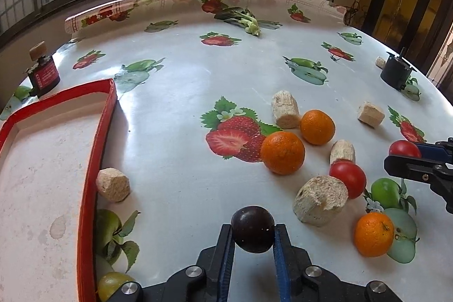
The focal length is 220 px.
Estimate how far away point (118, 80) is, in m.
0.238
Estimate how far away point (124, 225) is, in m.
0.135
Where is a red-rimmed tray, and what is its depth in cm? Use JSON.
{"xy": [89, 169], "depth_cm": 12.4}
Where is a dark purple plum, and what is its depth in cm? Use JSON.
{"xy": [253, 228], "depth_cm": 10.7}
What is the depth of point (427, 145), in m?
0.147
